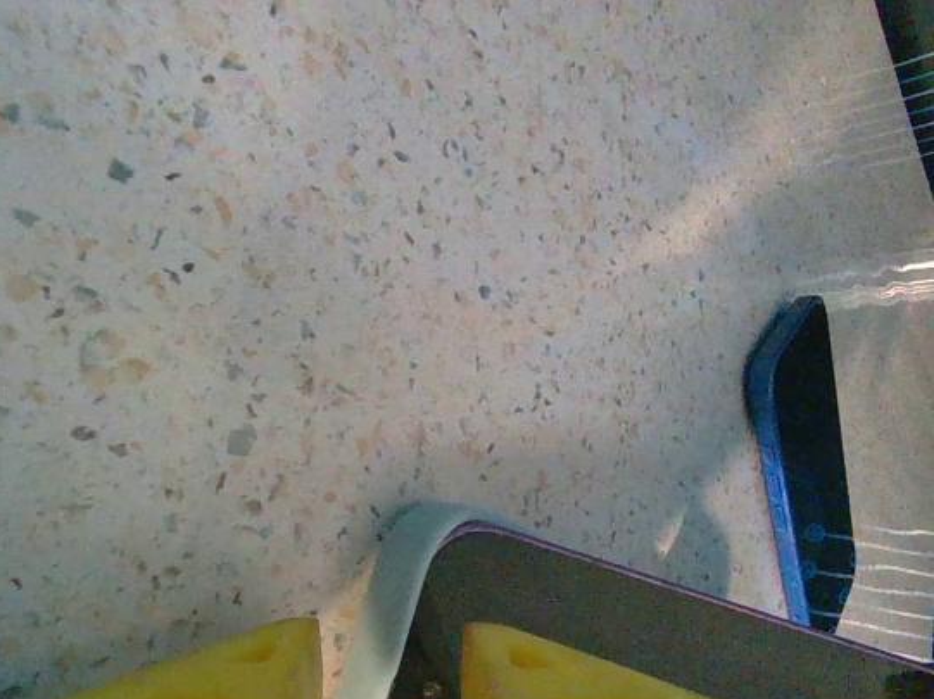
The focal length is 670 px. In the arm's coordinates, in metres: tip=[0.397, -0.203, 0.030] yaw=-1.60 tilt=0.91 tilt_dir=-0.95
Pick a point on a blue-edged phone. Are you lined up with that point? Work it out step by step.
Blue-edged phone: pixel (789, 368)
Going straight down, the gripper lands at: (310, 631)
Gap right in the image ~ 0.205 m
Gap up in the image ~ 0.055 m
Image right, in the arm's axes = (cos(yaw), sin(yaw)) = (cos(-1.60), sin(-1.60)) = (-0.029, -1.000)
Image up, in the arm's axes = (-sin(yaw), cos(yaw)) = (1.000, -0.029)
Move = gap right * image right + gap up * image up = 0.205 * (-0.029, -1.000) + 0.055 * (1.000, -0.029) = (0.049, -0.207) m
New position = tip + move = (0.397, -0.203) + (0.049, -0.207) = (0.446, -0.410) m
Length of the move = sqrt(0.049**2 + (-0.207)**2) = 0.213 m
Lined up (within 0.02 m)? 0.213 >= 0.02, so no
